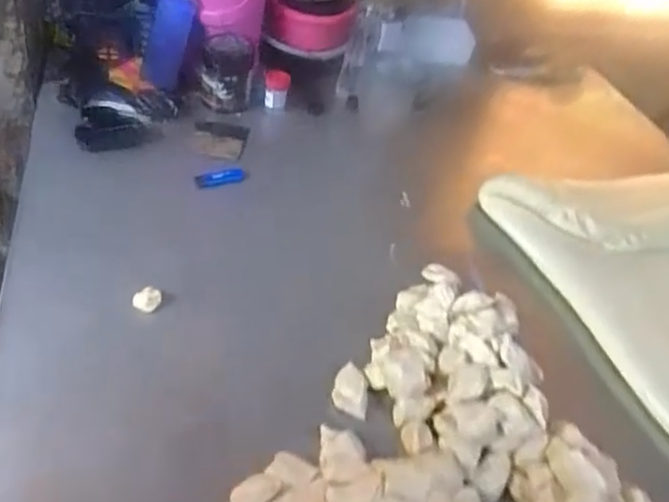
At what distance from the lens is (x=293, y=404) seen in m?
0.847

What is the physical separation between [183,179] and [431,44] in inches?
27.13

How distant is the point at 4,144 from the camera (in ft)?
3.474

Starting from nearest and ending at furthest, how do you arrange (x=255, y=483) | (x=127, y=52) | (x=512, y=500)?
(x=255, y=483) < (x=512, y=500) < (x=127, y=52)

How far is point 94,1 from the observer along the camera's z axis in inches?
39.85

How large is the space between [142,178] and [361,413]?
0.477m

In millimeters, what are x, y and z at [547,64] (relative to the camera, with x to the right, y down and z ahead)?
(428, -394, 1282)

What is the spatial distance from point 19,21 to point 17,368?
1.933 feet

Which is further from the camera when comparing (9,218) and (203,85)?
(9,218)

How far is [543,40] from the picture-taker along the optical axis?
148.8cm

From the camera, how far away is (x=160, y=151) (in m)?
0.935

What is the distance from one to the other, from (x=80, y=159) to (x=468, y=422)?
67.2 centimetres

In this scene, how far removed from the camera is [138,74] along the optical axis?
40.19 inches

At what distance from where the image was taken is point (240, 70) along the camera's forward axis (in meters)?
0.971

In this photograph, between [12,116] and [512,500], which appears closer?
[512,500]

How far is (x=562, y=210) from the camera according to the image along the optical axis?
918 millimetres

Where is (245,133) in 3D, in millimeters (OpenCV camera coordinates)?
(-154, -203, 979)

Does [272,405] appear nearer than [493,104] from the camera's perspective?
Yes

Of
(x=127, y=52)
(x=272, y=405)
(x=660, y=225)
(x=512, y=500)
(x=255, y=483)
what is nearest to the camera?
(x=255, y=483)

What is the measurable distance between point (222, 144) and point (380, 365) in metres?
0.459

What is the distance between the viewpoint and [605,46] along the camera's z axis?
1.556m

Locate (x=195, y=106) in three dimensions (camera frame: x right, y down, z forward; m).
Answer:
(-0.255, -0.267, 1.025)

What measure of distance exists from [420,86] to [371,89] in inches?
3.40
